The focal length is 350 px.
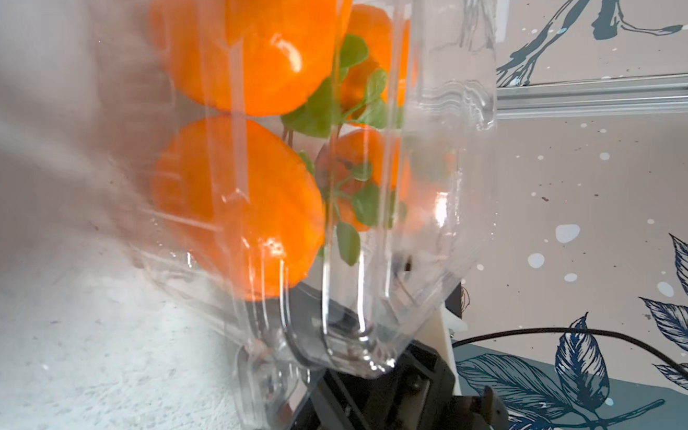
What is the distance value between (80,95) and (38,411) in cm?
9.2

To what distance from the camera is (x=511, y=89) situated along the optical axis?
71.8cm

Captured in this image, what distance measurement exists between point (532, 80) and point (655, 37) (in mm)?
153

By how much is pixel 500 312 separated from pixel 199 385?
59.3cm

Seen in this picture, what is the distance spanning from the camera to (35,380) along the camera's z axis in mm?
90

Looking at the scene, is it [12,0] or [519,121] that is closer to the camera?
[12,0]

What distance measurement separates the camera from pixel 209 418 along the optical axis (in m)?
0.166

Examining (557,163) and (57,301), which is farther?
(557,163)

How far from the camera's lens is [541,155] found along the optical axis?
2.277ft

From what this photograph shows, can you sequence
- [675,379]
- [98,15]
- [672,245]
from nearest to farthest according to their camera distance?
[98,15] < [675,379] < [672,245]

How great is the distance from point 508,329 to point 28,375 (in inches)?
26.25

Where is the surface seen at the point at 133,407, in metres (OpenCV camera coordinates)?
(-0.083, 0.071, 0.123)

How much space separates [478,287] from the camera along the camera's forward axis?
2.184ft

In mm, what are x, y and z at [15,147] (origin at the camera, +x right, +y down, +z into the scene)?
(-88, -17, 83)

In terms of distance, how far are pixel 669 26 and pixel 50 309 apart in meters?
0.742

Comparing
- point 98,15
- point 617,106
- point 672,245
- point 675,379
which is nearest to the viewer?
point 98,15

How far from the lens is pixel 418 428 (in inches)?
5.49

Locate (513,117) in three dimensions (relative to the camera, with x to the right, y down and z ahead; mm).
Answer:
(306, -166, 732)

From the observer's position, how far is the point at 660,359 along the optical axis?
0.555m

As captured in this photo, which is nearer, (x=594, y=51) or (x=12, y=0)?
(x=12, y=0)

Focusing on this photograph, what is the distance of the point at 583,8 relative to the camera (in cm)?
55.1

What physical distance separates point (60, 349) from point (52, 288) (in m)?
0.019

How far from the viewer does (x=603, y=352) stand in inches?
22.79
